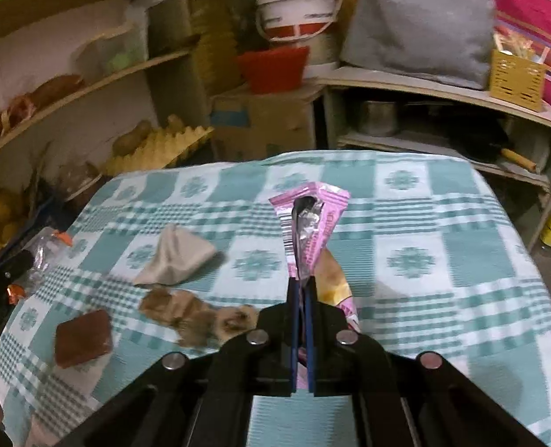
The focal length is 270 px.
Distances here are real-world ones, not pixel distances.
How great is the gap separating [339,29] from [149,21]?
65.1 centimetres

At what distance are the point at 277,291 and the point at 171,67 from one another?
2.605 ft

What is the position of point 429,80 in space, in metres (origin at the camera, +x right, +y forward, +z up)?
(0.423, 0.589, 0.401)

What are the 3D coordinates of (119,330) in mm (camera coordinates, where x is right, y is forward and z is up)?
(-169, 238, -115)

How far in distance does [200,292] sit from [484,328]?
0.273 metres

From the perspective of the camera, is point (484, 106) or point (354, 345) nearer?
point (354, 345)

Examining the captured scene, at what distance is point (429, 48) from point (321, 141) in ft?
1.416

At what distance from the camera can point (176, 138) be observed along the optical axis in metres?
0.773

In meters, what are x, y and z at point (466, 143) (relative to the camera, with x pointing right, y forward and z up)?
(0.542, 0.610, 0.226)

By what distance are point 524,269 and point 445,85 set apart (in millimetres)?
586

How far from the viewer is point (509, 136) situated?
0.577m

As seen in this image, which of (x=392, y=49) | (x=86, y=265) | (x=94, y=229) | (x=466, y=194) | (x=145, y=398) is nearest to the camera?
(x=145, y=398)

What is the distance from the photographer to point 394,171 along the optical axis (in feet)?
1.202

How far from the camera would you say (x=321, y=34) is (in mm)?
743

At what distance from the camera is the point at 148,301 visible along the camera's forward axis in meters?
0.215

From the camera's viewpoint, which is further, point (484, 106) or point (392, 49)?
point (392, 49)

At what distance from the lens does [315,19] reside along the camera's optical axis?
702mm

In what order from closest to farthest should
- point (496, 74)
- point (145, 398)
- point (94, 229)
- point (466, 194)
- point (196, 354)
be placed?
point (145, 398) < point (196, 354) < point (466, 194) < point (94, 229) < point (496, 74)

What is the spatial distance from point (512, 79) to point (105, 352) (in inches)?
36.10

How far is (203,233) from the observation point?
1.110 feet

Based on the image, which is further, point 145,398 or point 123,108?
point 123,108

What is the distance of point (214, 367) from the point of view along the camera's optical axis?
0.217ft

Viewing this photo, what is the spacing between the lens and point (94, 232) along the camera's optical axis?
38.5 centimetres
